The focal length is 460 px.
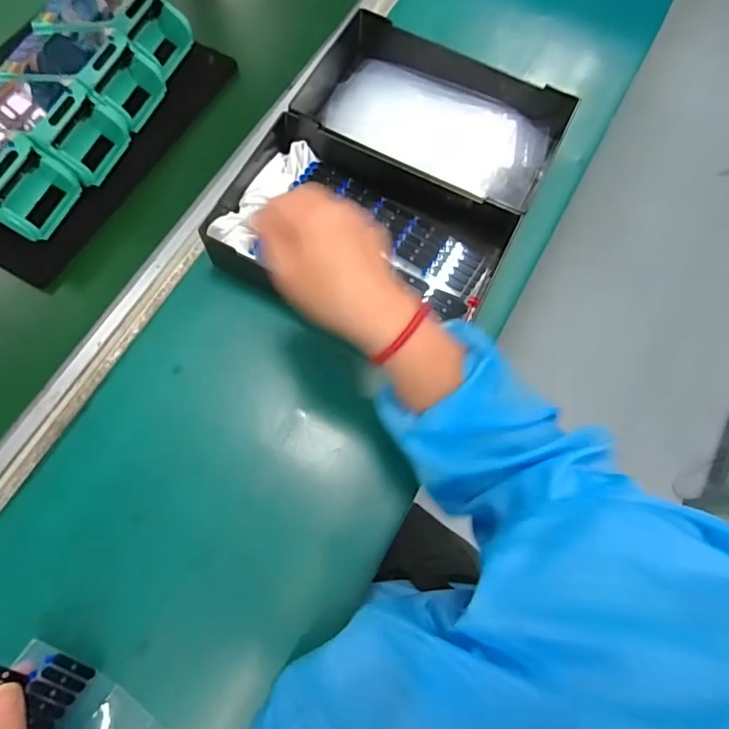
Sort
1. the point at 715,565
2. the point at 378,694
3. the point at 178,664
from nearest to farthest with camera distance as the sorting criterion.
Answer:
the point at 715,565 < the point at 378,694 < the point at 178,664

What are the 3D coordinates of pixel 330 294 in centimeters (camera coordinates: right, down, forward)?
(-2.2, -4.4, 29.7)

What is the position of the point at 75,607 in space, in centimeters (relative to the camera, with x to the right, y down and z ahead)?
(-23.7, 19.9, 35.3)

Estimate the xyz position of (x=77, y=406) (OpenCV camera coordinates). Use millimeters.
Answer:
(-264, 39, 410)

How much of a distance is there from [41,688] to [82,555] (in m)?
0.096

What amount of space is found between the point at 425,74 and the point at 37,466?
22.89 inches

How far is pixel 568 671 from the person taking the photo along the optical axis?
17.2 centimetres

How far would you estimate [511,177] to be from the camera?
0.513 m

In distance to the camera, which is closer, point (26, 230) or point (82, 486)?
point (82, 486)

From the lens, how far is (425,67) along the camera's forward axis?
0.565m

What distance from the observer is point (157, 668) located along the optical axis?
1.151 feet

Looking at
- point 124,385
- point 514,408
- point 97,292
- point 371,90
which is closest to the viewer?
point 514,408

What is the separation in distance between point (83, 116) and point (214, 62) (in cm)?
17.0

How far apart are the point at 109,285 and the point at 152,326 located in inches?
3.48

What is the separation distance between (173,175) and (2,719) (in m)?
0.499

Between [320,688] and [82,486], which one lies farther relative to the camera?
[82,486]

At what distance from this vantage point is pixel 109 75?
19.33 inches

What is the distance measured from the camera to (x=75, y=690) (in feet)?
1.029

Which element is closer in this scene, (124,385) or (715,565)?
(715,565)

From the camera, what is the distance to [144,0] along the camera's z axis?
51.7 cm

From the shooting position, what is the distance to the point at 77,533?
37.2cm

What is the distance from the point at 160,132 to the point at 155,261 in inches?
6.13

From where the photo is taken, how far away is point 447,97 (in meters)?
0.551
